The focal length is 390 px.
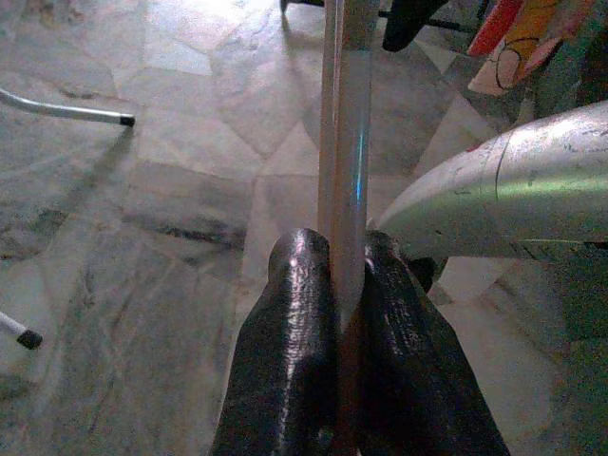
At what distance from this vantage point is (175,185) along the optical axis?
842 millimetres

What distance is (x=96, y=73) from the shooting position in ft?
3.03

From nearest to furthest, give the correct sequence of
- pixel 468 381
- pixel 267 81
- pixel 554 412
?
pixel 468 381 < pixel 554 412 < pixel 267 81

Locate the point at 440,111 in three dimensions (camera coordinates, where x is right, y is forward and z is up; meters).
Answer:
(0.351, 1.020, 0.308)

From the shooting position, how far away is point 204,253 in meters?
0.79

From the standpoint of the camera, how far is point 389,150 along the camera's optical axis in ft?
3.12

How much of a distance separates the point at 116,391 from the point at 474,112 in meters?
1.05

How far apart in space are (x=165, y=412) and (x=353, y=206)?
0.73m

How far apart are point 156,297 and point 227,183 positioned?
11.15 inches

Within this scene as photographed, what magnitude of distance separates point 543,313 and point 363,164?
979 mm

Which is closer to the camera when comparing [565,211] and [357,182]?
[357,182]

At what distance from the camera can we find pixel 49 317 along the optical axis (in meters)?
0.71

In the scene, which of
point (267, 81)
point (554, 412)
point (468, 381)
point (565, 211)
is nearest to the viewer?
point (468, 381)

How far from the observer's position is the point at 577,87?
83.2 centimetres

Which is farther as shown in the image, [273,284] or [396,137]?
[396,137]

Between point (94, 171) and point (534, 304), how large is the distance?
101.6cm

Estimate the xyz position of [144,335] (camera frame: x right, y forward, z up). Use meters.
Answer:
(-0.301, 0.719, -0.200)

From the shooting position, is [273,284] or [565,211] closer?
[273,284]

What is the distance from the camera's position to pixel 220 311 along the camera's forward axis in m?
0.75

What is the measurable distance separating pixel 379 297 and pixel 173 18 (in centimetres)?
117.3

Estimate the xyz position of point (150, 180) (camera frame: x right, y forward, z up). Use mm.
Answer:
(-339, 838, 102)

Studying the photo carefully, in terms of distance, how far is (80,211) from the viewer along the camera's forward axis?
2.602 feet

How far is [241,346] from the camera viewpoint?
0.06m
